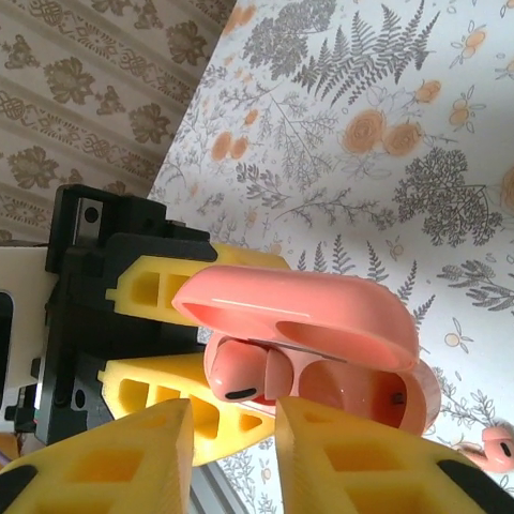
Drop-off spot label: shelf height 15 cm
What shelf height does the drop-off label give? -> The label gives a shelf height of 15 cm.
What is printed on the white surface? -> Grey ferns and leafy sprigs with orange flowers
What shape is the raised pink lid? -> A long, rounded oval
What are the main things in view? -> Open earbud case, two earbuds, yellow gripper fingers, patterned surface
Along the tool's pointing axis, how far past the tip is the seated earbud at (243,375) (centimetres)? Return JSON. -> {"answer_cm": 1.2}
